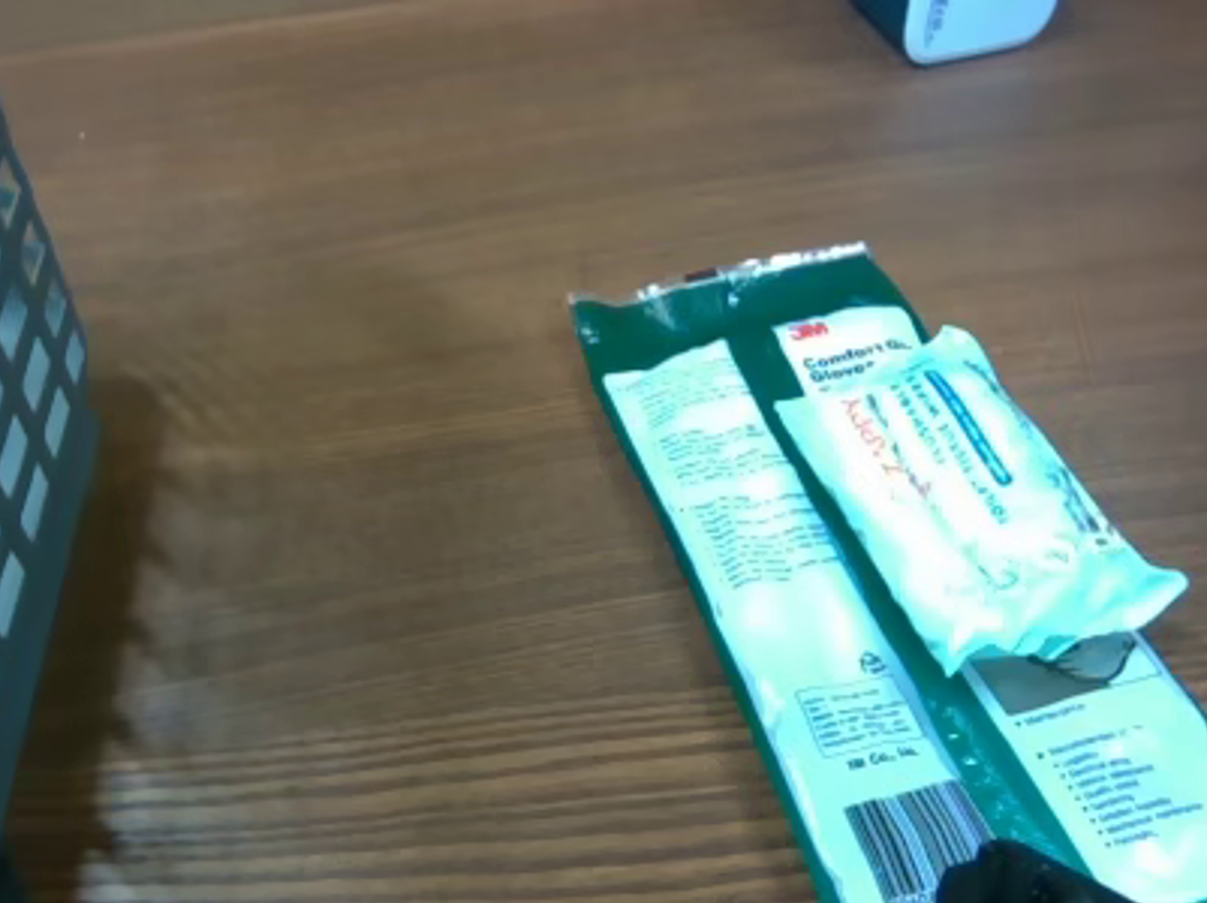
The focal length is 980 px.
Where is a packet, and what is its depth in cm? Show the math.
Location: (1015, 573)
Endpoints: (872, 556), (1027, 419)
Apparent size = sqrt((1027 - 872)^2 + (556 - 419)^2) = 207 px
Physical size: about 6.7 cm
Distance = focal length * physical size / apparent size = 980 * 6.7 / 207 = 31.7 cm
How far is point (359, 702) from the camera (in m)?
0.327
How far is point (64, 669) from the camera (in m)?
0.343
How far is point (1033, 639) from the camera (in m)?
0.291
